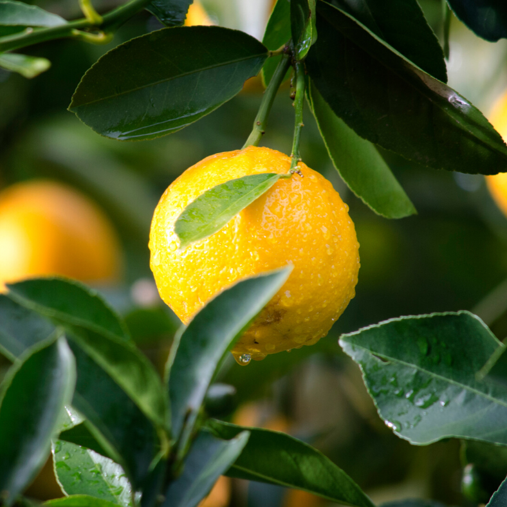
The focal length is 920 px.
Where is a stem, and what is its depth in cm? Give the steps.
Position in the image: (298, 113)
Edge pixels: (294, 171), (301, 62)
Span in the image = sqrt((301 - 294)^2 + (171 - 62)^2) = 109 px
Physical span: about 3.5 cm
Distance from the camera = focal length * physical span / span in the image = 920 * 3.5 / 109 = 29.5 cm
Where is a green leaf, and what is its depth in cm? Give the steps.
Position in the image: (165, 80)
Edge pixels: (73, 111), (262, 46)
Span in the image = sqrt((262 - 73)^2 + (111 - 46)^2) = 200 px
Physical span: about 6.4 cm
Distance from the camera = focal length * physical span / span in the image = 920 * 6.4 / 200 = 29.4 cm
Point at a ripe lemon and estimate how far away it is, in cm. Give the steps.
Position in the image: (260, 249)
Edge pixels: (158, 204), (353, 291)
Span in the image = sqrt((353 - 158)^2 + (291 - 204)^2) = 214 px
Physical span: about 6.7 cm
Distance from the camera = focal length * physical span / span in the image = 920 * 6.7 / 214 = 28.8 cm
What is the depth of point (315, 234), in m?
0.285
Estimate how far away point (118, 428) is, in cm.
25.4
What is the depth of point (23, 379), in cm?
24.0
